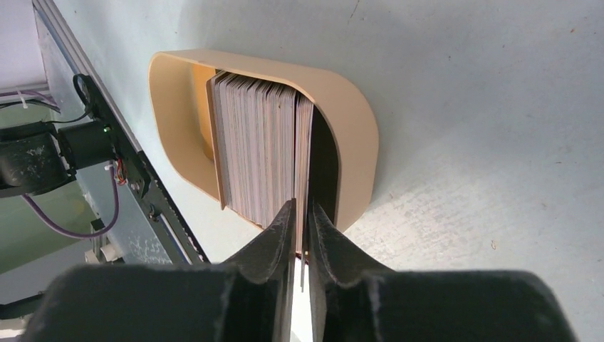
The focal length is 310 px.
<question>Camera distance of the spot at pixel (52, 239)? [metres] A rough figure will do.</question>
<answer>1.80</answer>
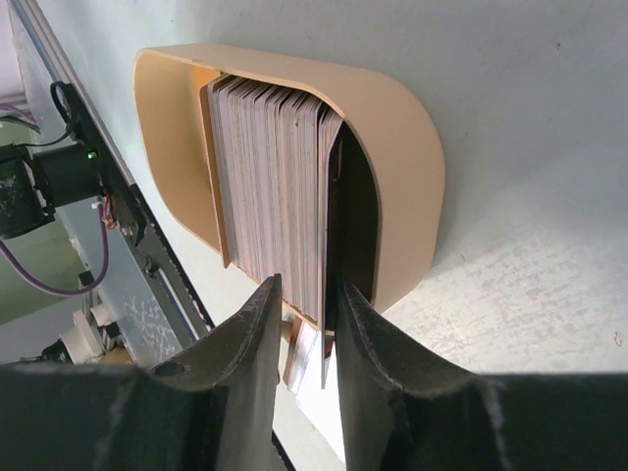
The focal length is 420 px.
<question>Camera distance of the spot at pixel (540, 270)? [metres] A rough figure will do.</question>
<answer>0.14</answer>
